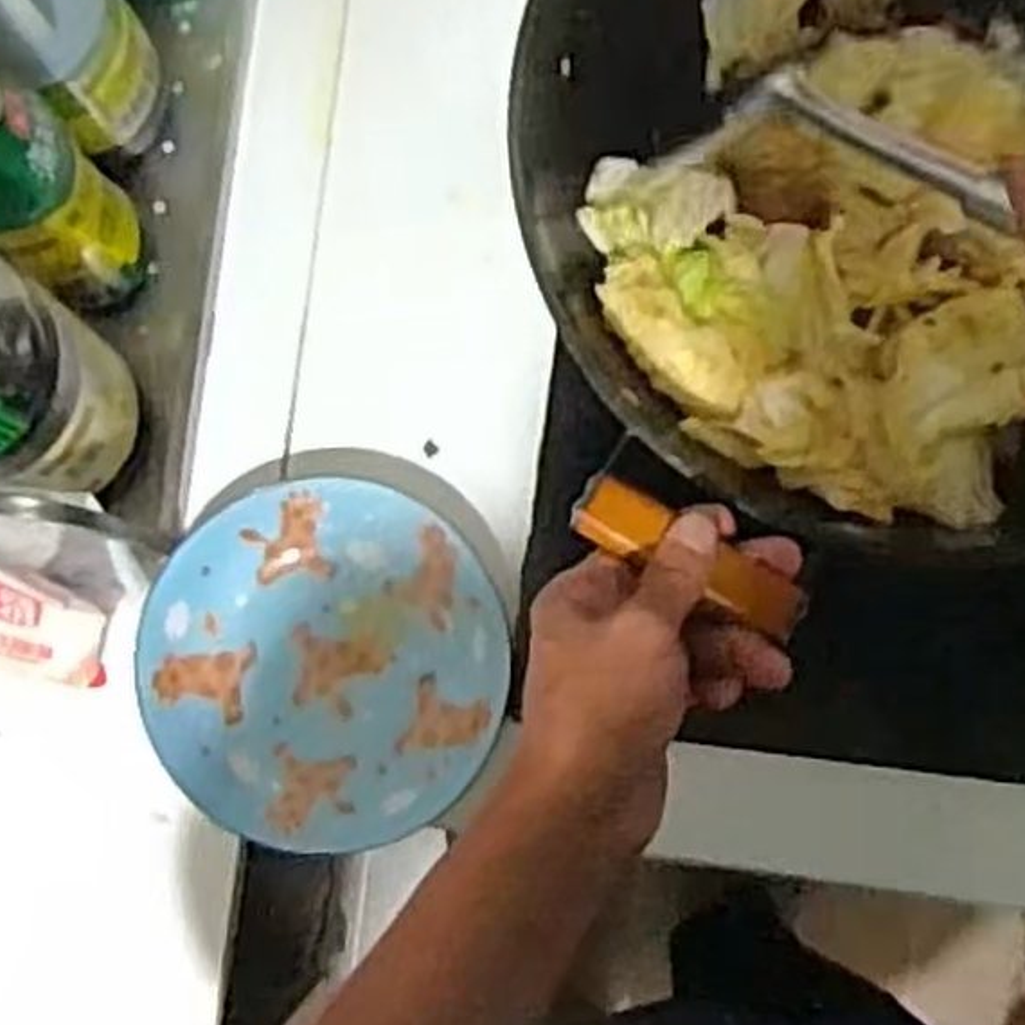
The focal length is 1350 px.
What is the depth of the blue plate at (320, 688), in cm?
73.7
